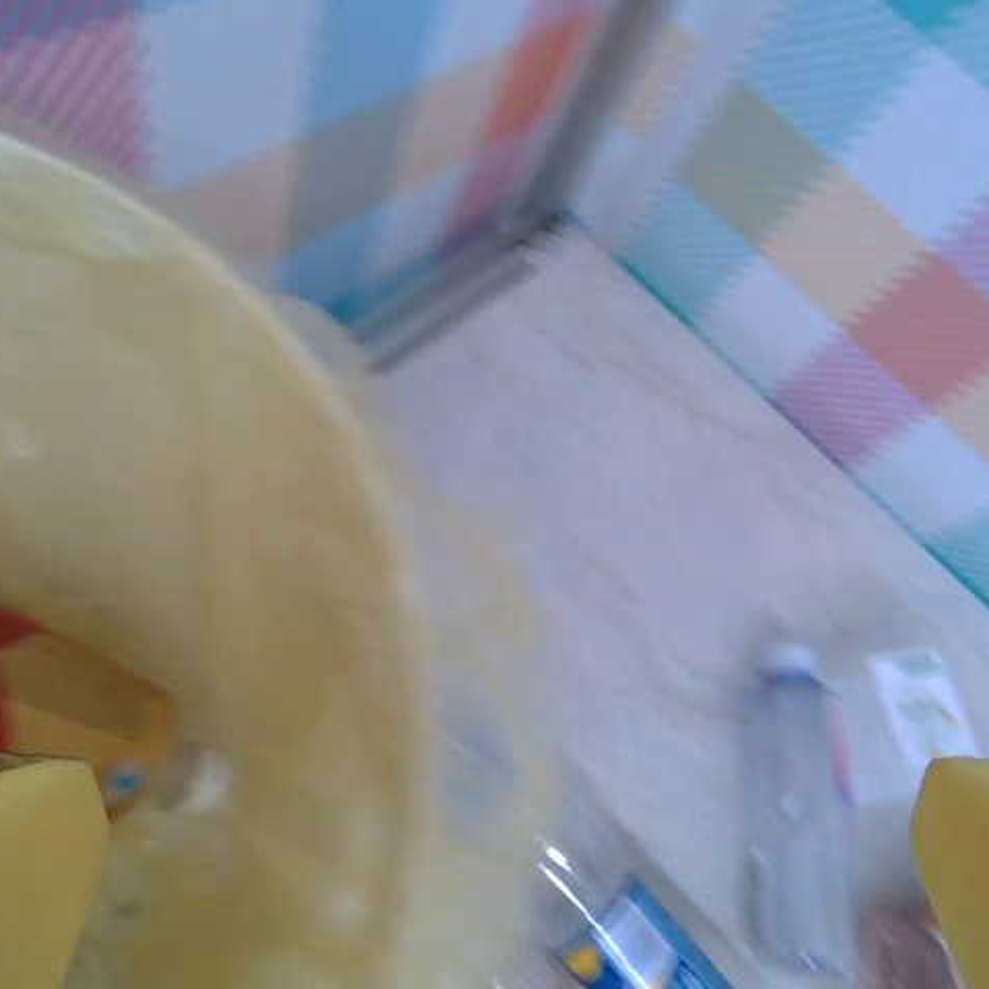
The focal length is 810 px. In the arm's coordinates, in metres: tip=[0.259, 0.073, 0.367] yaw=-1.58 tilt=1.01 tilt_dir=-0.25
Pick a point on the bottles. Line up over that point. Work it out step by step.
Bottles: at (796, 792)
Where the gripper would land: (383, 856)
Gap right in the picture ≈ 0.288 m
Gap up in the picture ≈ 0.063 m
Picture right, in the arm's axes = (cos(yaw), sin(yaw)) = (cos(-1.58), sin(-1.58)) = (-0.009, -1.000)
Picture up, in the arm's axes = (-sin(yaw), cos(yaw)) = (1.000, -0.009)
Move = gap right × picture right + gap up × picture up = 0.288 × (-0.009, -1.000) + 0.063 × (1.000, -0.009) = (0.060, -0.289) m
Target = tip + move = (0.259, 0.073) + (0.060, -0.289) = (0.319, -0.216) m
Length of the move = √(0.060² + (-0.289)²) = 0.295 m
Lined up already (within 0.02 m)? 0.295 ≥ 0.02, so no
